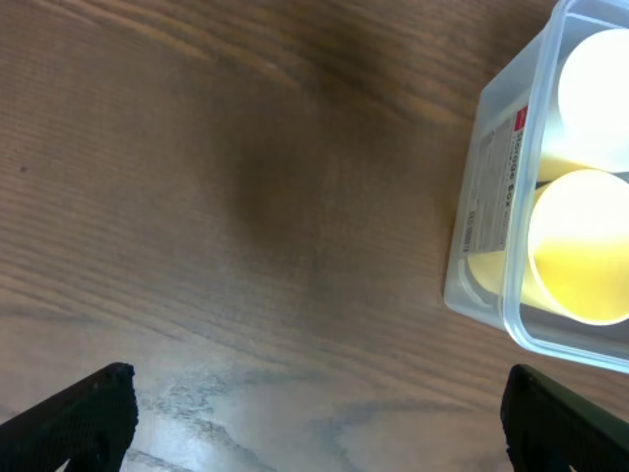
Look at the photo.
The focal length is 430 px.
Tell me the distance from the camera to point (592, 95). (Unit: centimeters) Tell me briefly. -> Approximately 22.0 cm.
What's the z-distance of point (176, 36) from the camera in centimeters? Answer in a sentence. -> It's 28.2 cm away.
Would point (349, 400) be more than 60 cm from the camera in this shot? (yes/no) -> no
In this picture, how far from the camera is point (106, 272) in centimeters? Answer in a sentence. -> The camera is 26.3 cm from point (106, 272).
depth of point (351, 384)
(Unit: centimeters) Tell me briefly. -> Roughly 27.8 cm from the viewpoint.
